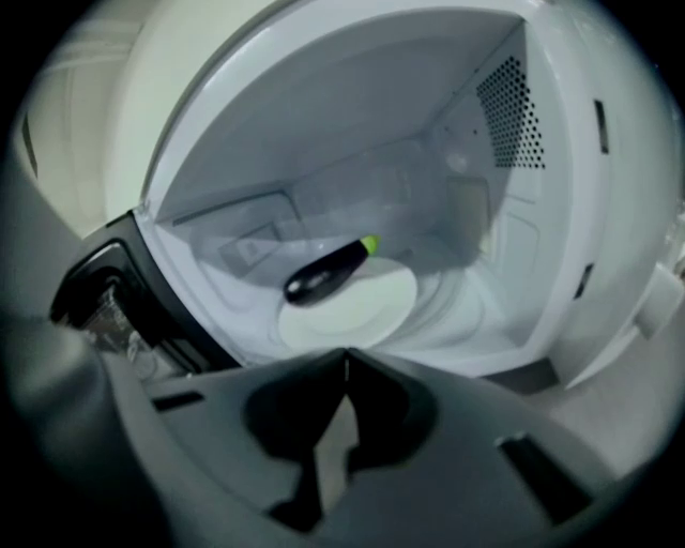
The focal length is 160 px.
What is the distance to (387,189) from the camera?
0.270 metres

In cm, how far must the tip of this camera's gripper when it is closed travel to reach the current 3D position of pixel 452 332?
9.0

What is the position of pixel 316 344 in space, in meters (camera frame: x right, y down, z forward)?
(-0.030, 0.072, 0.151)

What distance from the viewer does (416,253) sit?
22.5 centimetres

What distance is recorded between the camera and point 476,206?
0.121m

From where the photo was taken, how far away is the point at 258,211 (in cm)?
25.4

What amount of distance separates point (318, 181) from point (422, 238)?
0.740ft

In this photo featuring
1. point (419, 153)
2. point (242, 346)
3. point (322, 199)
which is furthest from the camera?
point (322, 199)

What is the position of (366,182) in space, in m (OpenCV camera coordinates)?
(0.038, -0.166, 0.273)

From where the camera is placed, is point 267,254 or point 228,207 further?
point 267,254

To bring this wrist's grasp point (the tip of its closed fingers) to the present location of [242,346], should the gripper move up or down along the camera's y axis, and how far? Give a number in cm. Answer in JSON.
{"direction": "down", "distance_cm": 4.0}

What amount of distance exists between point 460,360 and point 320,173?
1.131 feet

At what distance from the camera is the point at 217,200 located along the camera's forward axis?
0.160 meters

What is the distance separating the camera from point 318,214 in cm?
33.0

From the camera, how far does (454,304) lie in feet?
0.416

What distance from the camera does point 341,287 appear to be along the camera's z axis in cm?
20.6

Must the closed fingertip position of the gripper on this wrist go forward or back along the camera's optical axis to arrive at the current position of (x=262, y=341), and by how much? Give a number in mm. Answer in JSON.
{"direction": "forward", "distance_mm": 66}

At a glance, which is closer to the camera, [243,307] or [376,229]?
[243,307]

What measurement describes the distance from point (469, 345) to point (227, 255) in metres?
0.285

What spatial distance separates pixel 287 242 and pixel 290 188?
11.5 centimetres

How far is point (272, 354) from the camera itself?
0.158 metres

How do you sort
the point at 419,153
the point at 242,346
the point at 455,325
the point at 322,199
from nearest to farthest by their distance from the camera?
the point at 455,325 → the point at 242,346 → the point at 419,153 → the point at 322,199

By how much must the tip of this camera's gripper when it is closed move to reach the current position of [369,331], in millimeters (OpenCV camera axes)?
(28, 0, 32)

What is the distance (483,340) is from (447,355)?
2.9 cm

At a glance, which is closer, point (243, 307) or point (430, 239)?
point (243, 307)

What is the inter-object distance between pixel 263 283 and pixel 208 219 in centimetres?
12.5

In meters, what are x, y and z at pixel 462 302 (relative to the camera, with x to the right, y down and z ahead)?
(0.105, 0.027, 0.124)
